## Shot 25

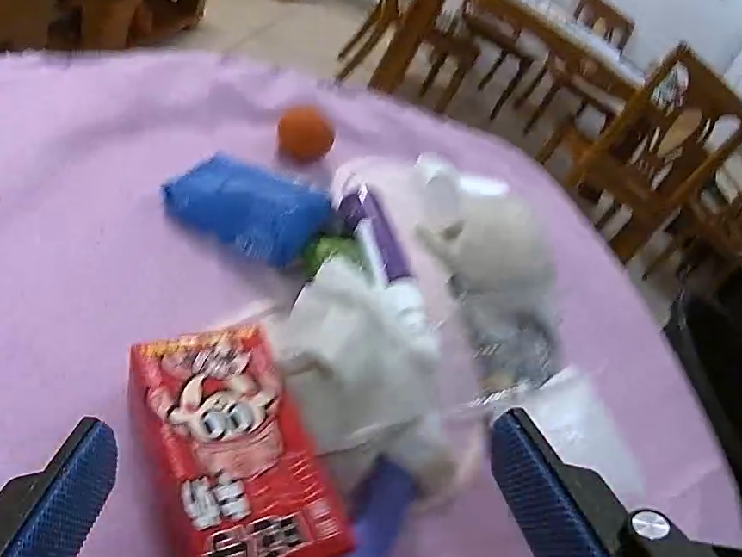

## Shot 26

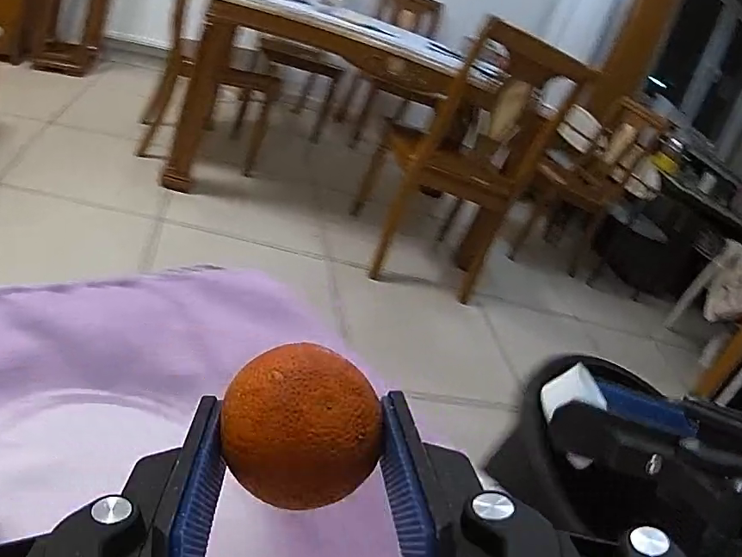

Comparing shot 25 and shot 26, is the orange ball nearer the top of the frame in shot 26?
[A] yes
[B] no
B
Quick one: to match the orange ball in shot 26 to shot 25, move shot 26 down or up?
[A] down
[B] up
B
